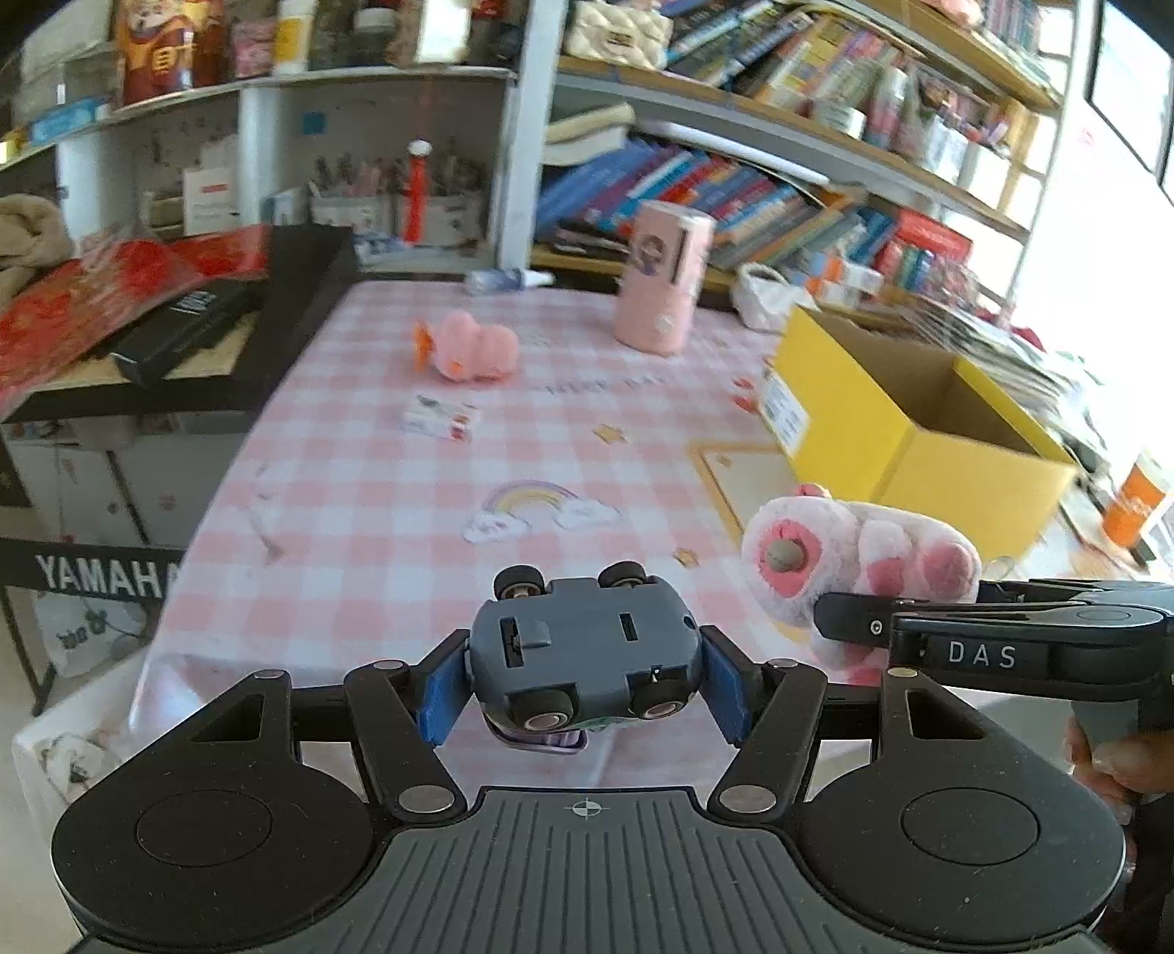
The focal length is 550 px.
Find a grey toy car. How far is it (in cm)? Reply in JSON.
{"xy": [564, 657], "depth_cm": 11.7}
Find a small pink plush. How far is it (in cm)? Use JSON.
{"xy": [462, 349], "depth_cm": 45.1}
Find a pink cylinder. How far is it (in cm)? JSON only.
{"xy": [670, 236], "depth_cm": 50.8}
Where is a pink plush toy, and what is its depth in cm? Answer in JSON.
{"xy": [808, 544], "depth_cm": 20.3}
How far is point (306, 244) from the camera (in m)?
0.582
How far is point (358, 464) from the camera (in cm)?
37.1
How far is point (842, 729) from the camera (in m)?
0.086
